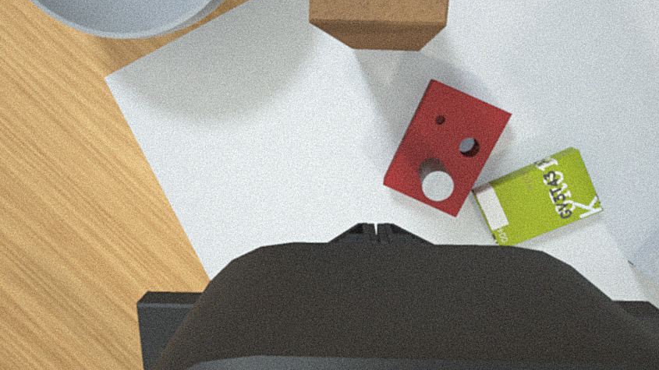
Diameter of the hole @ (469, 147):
1.0cm
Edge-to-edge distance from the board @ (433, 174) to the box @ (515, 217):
0.4cm
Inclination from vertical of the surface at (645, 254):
0 deg
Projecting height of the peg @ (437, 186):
3.4cm
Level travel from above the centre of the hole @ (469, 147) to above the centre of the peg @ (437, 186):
2.3cm
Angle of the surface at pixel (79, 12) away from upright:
16 deg
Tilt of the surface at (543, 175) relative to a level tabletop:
0 deg
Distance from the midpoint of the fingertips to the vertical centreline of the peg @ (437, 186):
2.6cm
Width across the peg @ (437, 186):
1.4cm
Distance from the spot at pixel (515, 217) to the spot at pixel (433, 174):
7.2cm
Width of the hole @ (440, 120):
0.5cm
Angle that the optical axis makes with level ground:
74 deg
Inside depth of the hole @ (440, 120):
0.9cm
